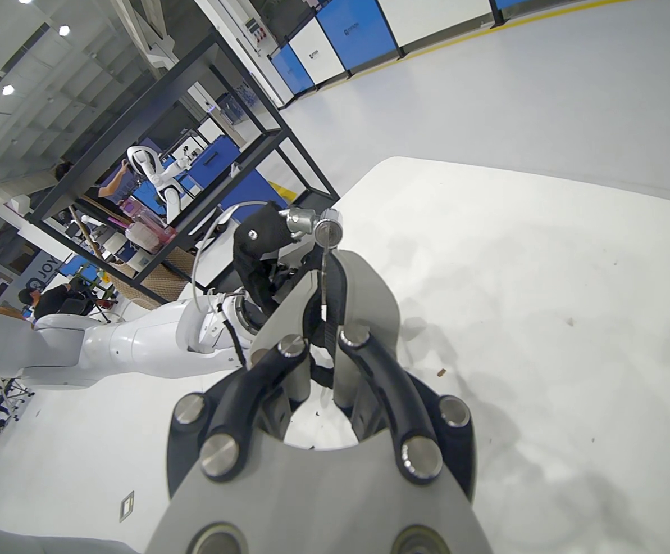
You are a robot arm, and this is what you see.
Which one is less deep in the scene, the spot at (342, 20) or the spot at (560, 340)?
(1) the spot at (560, 340)
(2) the spot at (342, 20)
(1) the spot at (560, 340)
The spot at (571, 472) further away than the spot at (398, 112)?
(1) No
(2) Yes
(1) No
Find the distance between the spot at (311, 197) and the camera.
(1) 0.99m
(2) 0.70m
(3) 1.40m
(3) 1.40m
Distance to the spot at (351, 132) exceeds distance to the spot at (116, 351) by how much?
(1) 2.82m
(2) 1.78m
(3) 1.13m
(4) 0.71m
(1) 2.82m
Find the real distance, not the image one, between the spot at (351, 132) and the spot at (342, 20).
(1) 6.74m
(2) 4.74m
(3) 2.35m
(4) 3.34m
(3) 2.35m
